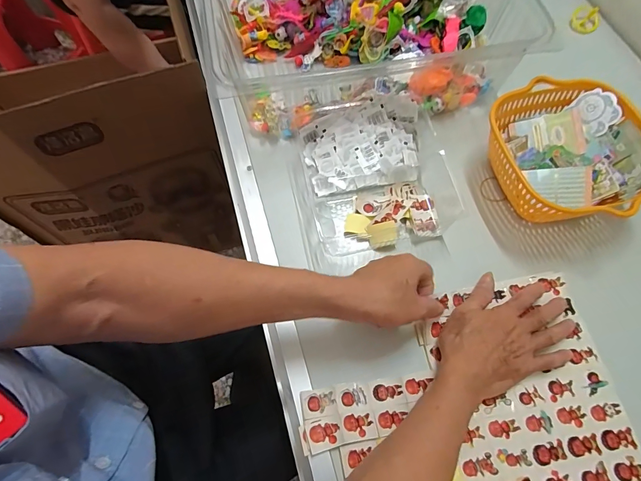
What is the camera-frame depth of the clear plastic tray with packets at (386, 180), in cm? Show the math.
Edges: (347, 103), (347, 274)
Physical size across the line of sight ≈ 23.6 cm
Apparent size = 274 − 103 = 171 px
Focal length ≈ 350 px
Depth = focal length × physical size ÷ apparent size = 350 × 23.6 ÷ 171 = 48.3 cm
